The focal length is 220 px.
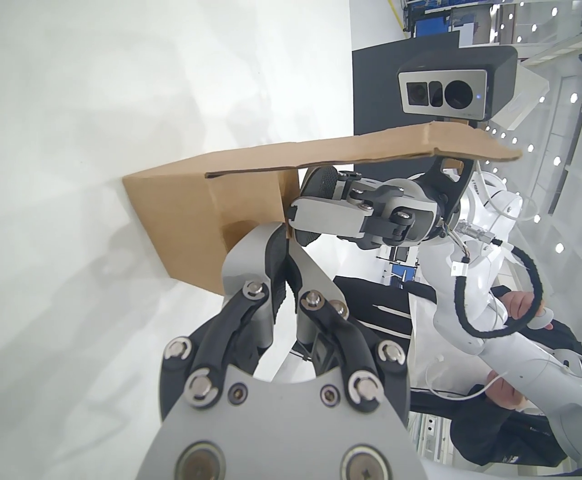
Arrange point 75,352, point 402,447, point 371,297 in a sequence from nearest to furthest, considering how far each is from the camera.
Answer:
point 402,447
point 75,352
point 371,297

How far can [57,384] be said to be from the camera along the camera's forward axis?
0.113 m

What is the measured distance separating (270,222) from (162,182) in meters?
0.062

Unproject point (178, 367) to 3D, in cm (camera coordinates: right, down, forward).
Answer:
(-3.3, 3.9, 6.6)

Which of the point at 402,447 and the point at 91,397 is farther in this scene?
the point at 91,397

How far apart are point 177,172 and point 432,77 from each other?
16.5 cm

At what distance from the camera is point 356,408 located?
0.177 feet

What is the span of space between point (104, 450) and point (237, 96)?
0.304 meters

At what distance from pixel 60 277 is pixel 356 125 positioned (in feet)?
3.721

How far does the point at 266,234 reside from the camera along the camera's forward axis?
11.0cm

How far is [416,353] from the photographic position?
645 mm

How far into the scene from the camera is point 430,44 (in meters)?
0.718

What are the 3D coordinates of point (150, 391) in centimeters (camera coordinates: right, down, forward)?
(-10.6, 11.7, 16.4)

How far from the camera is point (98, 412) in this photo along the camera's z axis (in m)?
0.133

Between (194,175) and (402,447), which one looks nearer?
(402,447)

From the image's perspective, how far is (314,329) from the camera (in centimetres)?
8.0

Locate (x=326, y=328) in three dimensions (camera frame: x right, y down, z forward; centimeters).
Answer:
(1.5, 3.0, 7.5)

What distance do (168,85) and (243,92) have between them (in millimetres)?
80

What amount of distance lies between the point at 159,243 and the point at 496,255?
1.143ft

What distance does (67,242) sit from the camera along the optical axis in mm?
113

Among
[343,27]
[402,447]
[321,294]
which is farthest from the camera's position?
[343,27]

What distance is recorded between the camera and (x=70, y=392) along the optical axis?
11.9 centimetres

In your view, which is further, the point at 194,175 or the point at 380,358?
the point at 194,175
